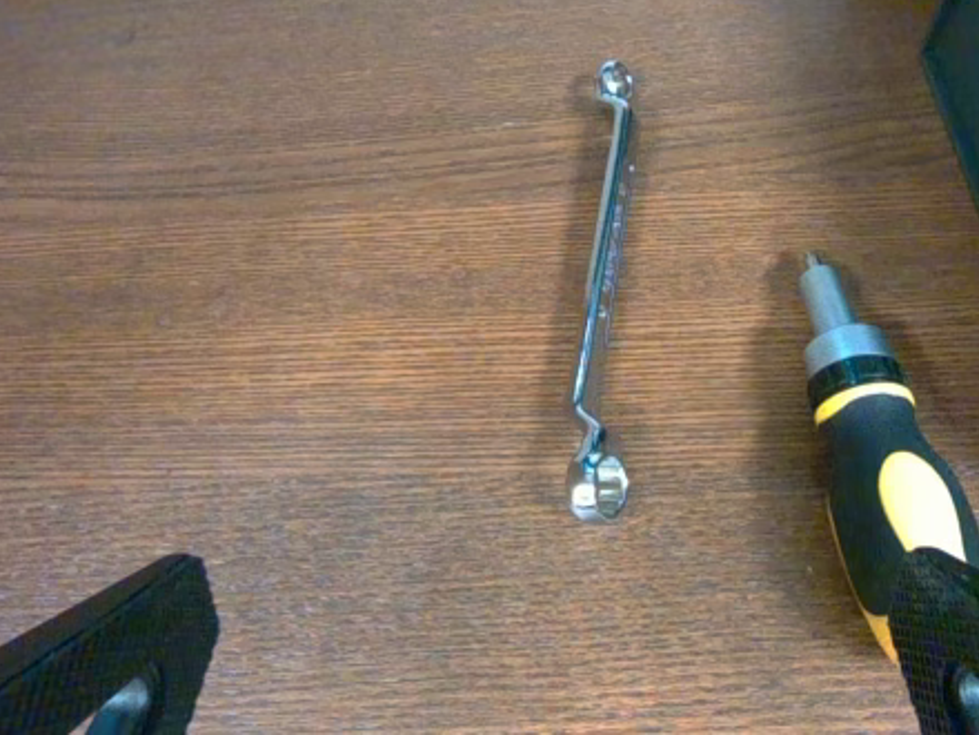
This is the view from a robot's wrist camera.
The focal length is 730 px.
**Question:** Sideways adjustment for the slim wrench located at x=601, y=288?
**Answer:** right by 14 mm

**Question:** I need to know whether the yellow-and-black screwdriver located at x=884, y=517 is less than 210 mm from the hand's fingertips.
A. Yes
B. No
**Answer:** A

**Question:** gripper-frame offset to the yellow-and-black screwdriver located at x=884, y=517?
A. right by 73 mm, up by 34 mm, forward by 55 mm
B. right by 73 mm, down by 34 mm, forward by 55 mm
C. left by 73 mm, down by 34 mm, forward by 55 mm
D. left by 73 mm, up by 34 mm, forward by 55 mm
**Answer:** B

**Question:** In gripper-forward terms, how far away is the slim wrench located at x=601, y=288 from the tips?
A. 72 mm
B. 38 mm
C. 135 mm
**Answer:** C

